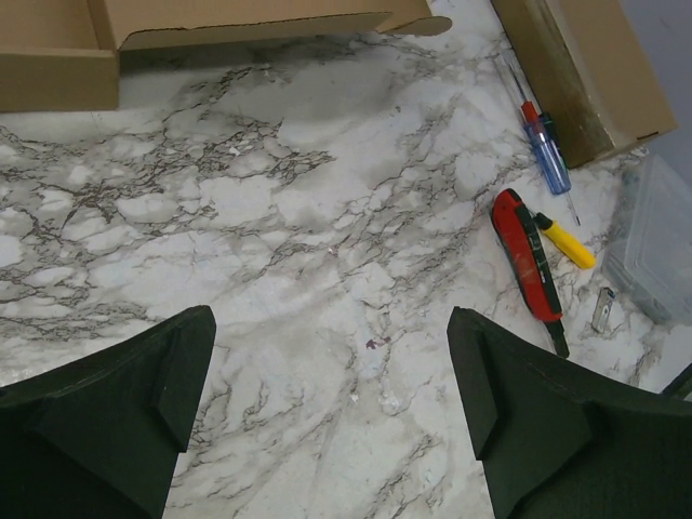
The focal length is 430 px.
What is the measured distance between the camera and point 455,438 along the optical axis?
37.6 centimetres

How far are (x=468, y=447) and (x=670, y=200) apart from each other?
0.456 m

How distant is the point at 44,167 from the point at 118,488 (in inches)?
10.80

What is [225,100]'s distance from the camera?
354 mm

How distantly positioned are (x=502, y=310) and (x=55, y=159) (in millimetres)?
408

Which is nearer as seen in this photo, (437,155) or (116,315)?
(116,315)

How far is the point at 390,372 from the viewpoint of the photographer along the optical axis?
0.363 meters

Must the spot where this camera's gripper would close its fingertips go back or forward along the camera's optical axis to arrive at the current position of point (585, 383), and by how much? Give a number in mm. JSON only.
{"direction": "back", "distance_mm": 68}

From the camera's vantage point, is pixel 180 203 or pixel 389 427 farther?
pixel 389 427

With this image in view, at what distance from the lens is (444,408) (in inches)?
14.92

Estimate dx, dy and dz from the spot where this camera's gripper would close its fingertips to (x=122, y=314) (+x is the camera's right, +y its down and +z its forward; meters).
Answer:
(-0.146, 0.014, 0.134)

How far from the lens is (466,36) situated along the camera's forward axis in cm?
52.1

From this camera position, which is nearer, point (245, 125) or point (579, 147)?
point (245, 125)

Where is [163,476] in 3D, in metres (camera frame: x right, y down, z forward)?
(-0.049, 0.056, 0.110)

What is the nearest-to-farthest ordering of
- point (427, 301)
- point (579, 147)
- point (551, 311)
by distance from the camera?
1. point (427, 301)
2. point (551, 311)
3. point (579, 147)

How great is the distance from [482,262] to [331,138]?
199 millimetres

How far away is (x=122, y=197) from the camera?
0.984 feet

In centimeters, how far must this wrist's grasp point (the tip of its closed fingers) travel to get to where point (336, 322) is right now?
20.4

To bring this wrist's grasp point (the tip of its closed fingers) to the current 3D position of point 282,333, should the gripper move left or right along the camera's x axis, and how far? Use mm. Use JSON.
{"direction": "left", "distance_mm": 45}

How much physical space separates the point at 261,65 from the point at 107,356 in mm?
346

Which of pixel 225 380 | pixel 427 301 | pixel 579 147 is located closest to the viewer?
pixel 225 380

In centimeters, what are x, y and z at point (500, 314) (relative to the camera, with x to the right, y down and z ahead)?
(15.5, 5.1, 43.5)

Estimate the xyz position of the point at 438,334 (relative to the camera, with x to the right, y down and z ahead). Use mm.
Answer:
(83, 65, 395)

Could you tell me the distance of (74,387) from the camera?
0.255 ft

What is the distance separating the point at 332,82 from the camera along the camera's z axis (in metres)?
0.409

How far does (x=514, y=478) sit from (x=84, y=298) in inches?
10.97

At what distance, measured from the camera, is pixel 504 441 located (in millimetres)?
100
